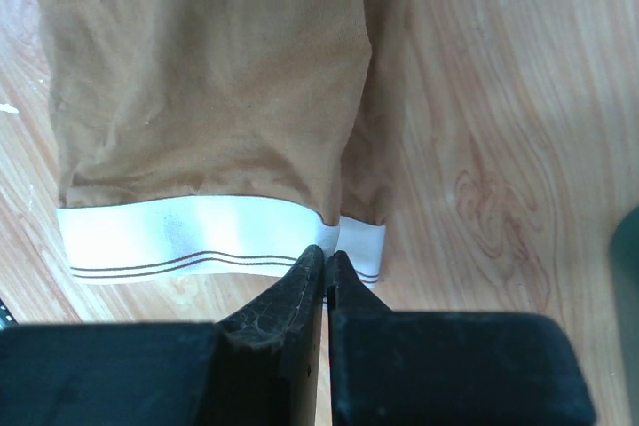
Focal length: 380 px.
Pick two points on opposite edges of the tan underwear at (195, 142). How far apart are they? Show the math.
Physical size ≈ 14.5 cm
Edges: (58, 142), (380, 142)
Size in the image = 380 − 58 = 322 px
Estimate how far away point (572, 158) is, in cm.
16.1
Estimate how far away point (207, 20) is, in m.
0.134
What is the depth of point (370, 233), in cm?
18.9
